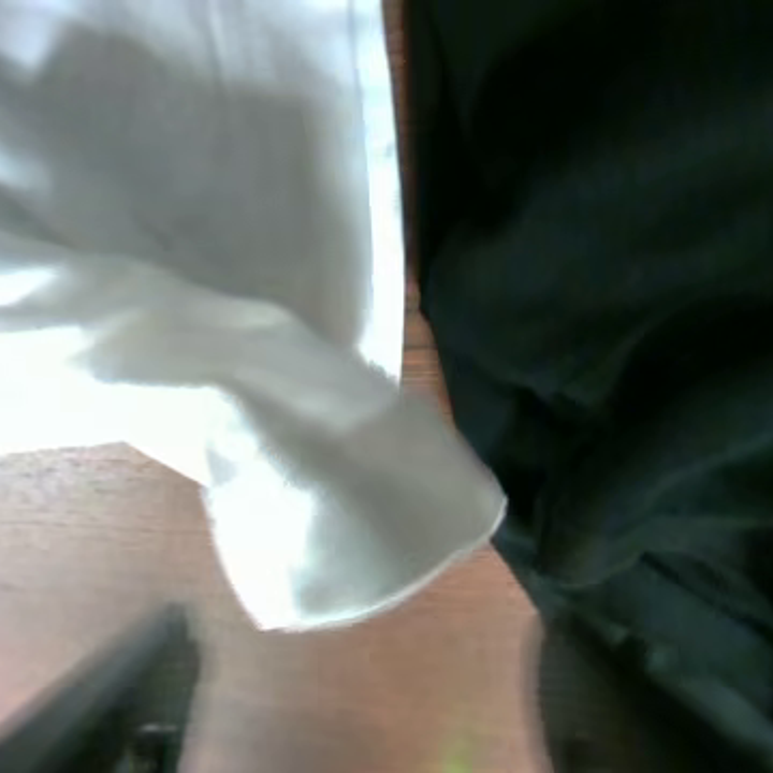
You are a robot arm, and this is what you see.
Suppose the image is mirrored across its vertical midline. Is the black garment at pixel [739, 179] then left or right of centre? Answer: left
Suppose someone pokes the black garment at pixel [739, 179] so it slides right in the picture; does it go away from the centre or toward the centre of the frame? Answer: away from the centre
